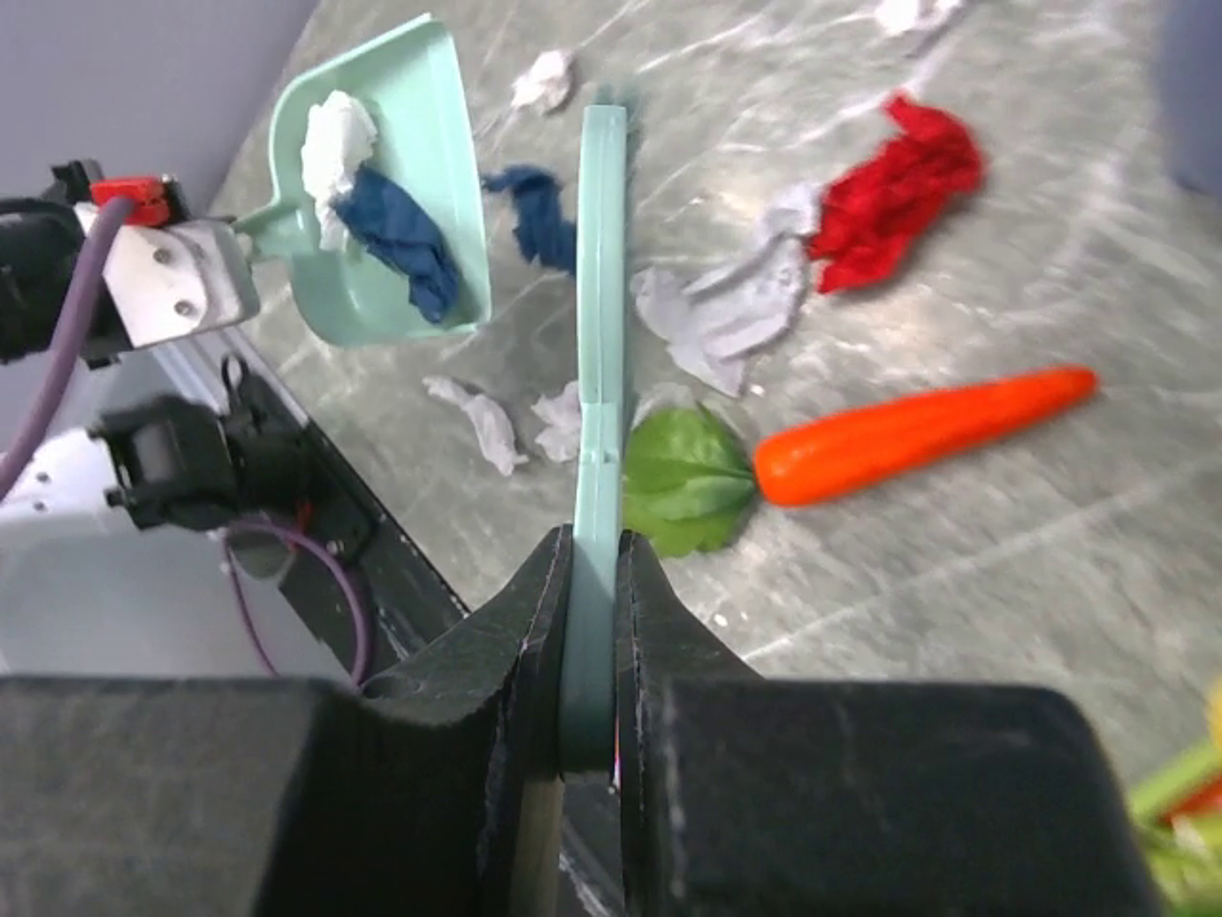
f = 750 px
Identify the smaller object in real life: the teal dustpan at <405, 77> or the dark blue scrap at <384, 218>.
Answer:
The dark blue scrap
So if the red scrap at <881, 209> were to go to where the teal dustpan at <405, 77> is, what's that move in the camera's left/right, up/down and forward/back? I need it in cm.
Answer:
Left: 24.2 cm, then up: 5.2 cm, then back: 3.7 cm
Say right or left: which way should the dark blue scrap at <384, 218> move to be centred horizontally in this photo?
Answer:
Right
Up or down in the image: which way must the teal dustpan move to reach the dark blue scrap at <384, 218>?
Answer:
Down
